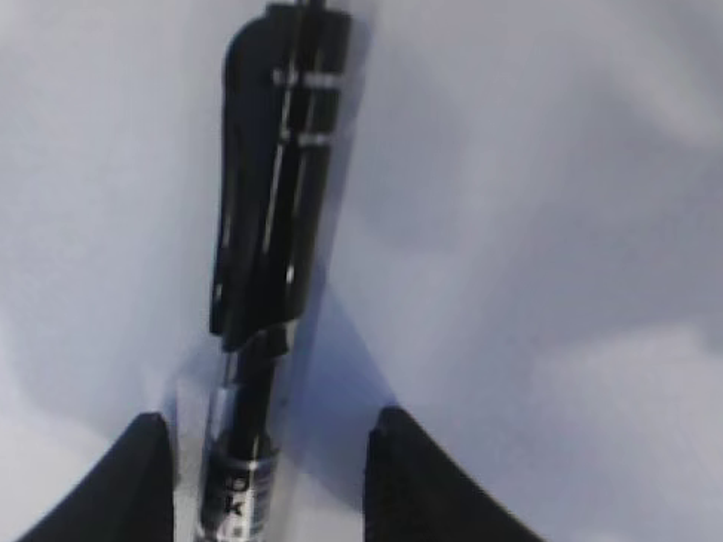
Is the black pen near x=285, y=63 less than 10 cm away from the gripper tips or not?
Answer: Yep
